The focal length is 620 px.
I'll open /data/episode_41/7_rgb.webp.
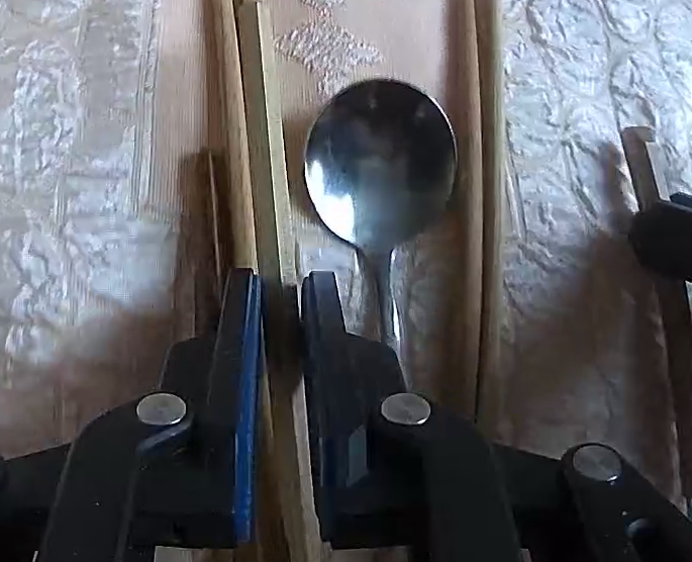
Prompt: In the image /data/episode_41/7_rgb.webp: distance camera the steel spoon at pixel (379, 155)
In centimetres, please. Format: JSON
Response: {"result_cm": 14.6}

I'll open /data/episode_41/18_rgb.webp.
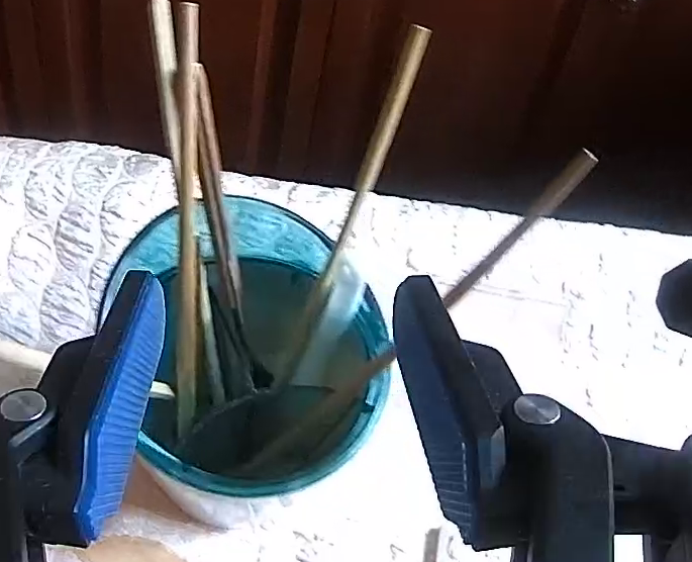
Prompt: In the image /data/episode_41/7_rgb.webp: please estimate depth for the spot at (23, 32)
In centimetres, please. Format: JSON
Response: {"result_cm": 13.7}

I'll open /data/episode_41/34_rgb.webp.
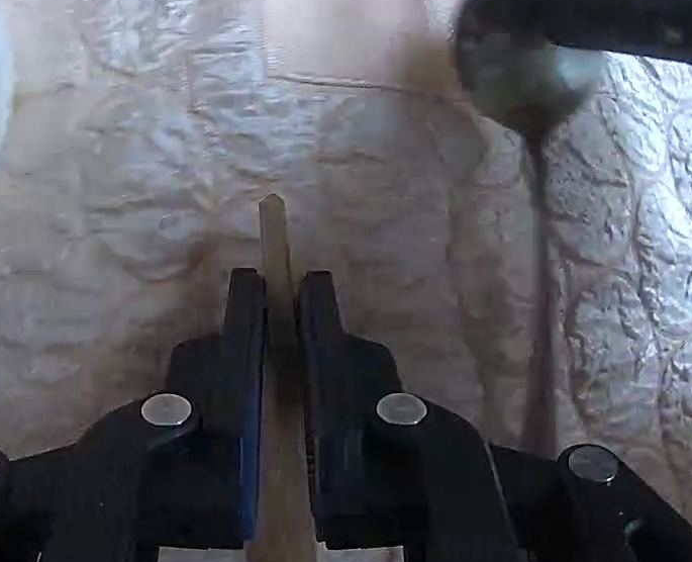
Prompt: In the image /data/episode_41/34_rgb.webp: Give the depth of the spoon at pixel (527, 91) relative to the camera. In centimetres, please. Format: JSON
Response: {"result_cm": 15.2}

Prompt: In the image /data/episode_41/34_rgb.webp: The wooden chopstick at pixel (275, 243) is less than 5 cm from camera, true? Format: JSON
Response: {"result": false}

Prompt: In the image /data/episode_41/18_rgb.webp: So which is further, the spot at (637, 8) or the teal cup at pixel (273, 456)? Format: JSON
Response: {"result": "spot at (637, 8)"}

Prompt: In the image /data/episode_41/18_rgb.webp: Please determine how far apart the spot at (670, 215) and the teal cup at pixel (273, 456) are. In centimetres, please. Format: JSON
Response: {"result_cm": 111.8}

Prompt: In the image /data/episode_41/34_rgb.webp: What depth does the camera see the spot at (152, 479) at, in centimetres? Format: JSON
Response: {"result_cm": 7.6}

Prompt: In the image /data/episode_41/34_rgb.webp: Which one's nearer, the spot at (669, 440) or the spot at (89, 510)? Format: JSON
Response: {"result": "spot at (89, 510)"}

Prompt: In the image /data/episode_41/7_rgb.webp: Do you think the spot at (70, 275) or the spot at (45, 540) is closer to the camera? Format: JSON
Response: {"result": "spot at (45, 540)"}

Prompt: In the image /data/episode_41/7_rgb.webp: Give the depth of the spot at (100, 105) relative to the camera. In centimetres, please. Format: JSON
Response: {"result_cm": 13.8}

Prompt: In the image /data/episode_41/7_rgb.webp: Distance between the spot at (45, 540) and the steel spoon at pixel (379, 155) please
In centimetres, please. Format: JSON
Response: {"result_cm": 11.3}

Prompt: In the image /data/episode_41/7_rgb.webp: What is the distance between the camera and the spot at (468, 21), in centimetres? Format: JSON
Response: {"result_cm": 16.9}

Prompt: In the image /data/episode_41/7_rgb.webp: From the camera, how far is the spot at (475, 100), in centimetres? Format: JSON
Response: {"result_cm": 16.4}

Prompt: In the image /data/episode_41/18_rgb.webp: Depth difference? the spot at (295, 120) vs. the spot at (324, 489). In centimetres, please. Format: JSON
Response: {"result_cm": 53.6}

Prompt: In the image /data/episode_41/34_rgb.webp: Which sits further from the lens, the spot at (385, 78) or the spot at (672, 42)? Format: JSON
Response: {"result": "spot at (385, 78)"}

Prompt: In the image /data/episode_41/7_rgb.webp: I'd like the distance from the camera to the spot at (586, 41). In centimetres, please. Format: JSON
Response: {"result_cm": 18.4}

